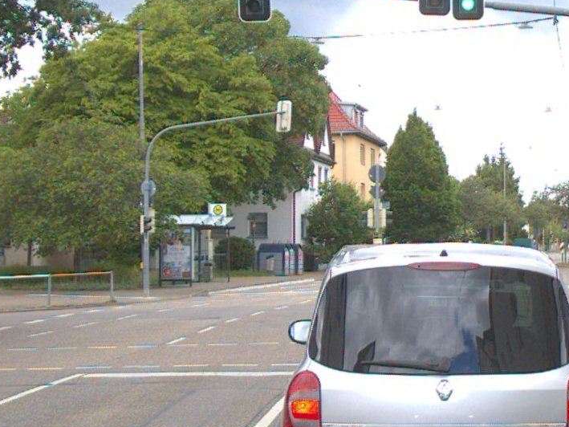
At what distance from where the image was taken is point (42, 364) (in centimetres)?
1975

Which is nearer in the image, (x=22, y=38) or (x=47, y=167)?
(x=22, y=38)

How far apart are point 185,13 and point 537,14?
50.0m

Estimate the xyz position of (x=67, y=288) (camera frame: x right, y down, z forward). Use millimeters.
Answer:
(-8127, 2713, 50302)

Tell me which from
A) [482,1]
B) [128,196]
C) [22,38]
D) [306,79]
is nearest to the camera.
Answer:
[482,1]

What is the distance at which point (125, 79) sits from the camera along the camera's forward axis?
65.7 m

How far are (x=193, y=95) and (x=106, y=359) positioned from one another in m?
45.7

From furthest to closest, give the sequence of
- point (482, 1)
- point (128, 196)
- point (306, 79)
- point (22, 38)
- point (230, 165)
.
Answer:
1. point (306, 79)
2. point (230, 165)
3. point (128, 196)
4. point (22, 38)
5. point (482, 1)

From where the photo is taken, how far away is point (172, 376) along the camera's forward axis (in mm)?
16926

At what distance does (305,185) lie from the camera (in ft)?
246

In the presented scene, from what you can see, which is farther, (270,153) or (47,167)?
(270,153)

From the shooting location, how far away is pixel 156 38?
65212mm

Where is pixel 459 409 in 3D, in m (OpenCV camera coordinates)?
(0.78, 0.84, 5.73)

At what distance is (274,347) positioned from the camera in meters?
21.6

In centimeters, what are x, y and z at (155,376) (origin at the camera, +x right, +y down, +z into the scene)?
(-166, 201, 1706)

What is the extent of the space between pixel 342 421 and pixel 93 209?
4467cm

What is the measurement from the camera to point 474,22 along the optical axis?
20681mm

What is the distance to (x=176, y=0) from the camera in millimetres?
71870

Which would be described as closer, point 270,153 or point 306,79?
point 270,153

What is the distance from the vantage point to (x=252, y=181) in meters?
65.4

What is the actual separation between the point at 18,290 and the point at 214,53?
18.1 meters

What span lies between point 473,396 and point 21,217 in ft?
151

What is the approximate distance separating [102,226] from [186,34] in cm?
1756
